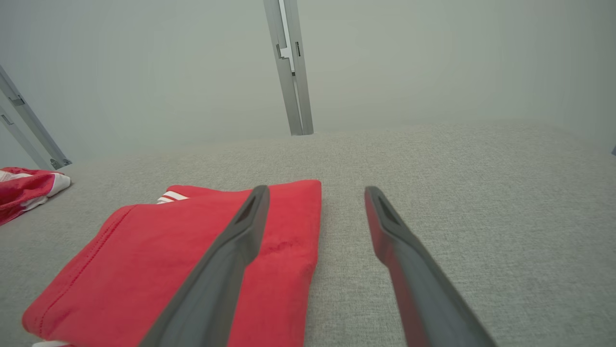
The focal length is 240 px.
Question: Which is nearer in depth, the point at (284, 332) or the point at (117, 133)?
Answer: The point at (284, 332), by the look of it.

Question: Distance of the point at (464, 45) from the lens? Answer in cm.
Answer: It's roughly 58.2 cm from the lens.

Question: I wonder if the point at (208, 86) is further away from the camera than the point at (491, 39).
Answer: Yes.

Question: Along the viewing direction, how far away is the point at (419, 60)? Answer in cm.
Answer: It's about 61.1 cm away.

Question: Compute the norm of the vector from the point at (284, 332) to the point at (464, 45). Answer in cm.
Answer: About 72.6 cm, straight-line.

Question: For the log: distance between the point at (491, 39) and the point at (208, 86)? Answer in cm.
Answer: Close to 76.8 cm.

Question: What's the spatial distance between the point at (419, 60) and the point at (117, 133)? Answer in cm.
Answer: Close to 101.2 cm.

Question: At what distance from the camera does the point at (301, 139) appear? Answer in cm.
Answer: Maybe 42.8 cm.

